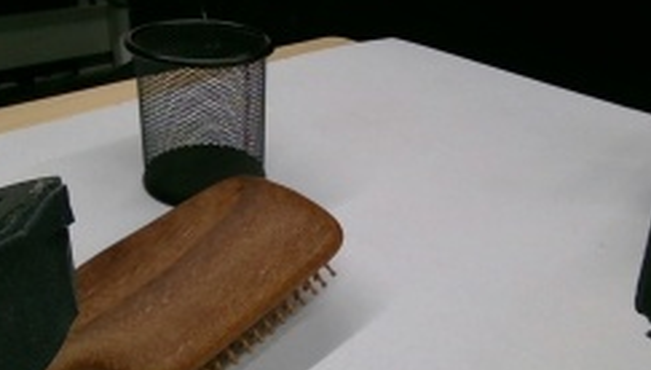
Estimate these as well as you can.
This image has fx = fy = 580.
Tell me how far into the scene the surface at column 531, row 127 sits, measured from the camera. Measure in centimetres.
roughly 54.0 centimetres
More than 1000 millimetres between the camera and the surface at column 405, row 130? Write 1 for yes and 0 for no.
0
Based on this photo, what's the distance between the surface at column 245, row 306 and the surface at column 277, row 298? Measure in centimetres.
roughly 1.6 centimetres
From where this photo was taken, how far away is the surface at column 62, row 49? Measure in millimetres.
roughly 1683 millimetres
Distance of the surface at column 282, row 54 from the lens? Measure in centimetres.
roughly 74.7 centimetres
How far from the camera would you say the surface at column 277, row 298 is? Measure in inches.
roughly 9.7 inches
